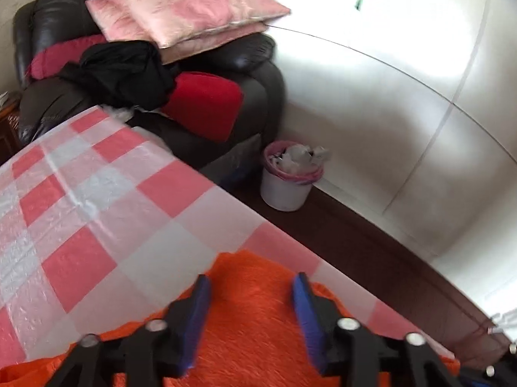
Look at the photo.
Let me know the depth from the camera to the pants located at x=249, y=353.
approximately 8.9 cm

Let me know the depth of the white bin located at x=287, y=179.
approximately 81.2 cm

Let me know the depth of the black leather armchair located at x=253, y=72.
approximately 69.3 cm

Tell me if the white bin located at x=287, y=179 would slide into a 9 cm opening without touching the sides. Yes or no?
no

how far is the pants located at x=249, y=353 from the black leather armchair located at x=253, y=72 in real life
approximately 83.6 cm

